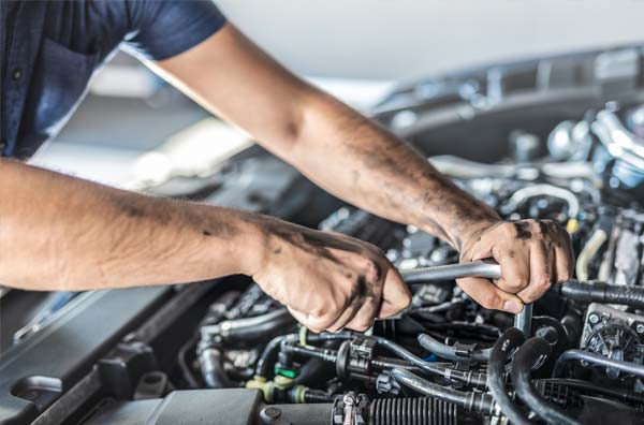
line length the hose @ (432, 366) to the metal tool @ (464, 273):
9.6 centimetres
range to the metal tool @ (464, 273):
97.2 centimetres
